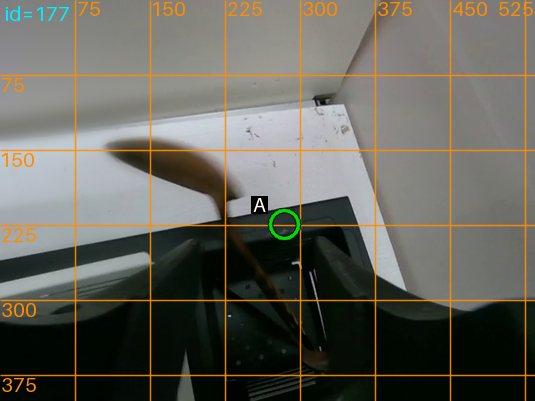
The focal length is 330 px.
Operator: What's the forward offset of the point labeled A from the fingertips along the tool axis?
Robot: 2.2 centimeters
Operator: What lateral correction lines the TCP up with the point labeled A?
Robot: 1.3 centimeters to the right
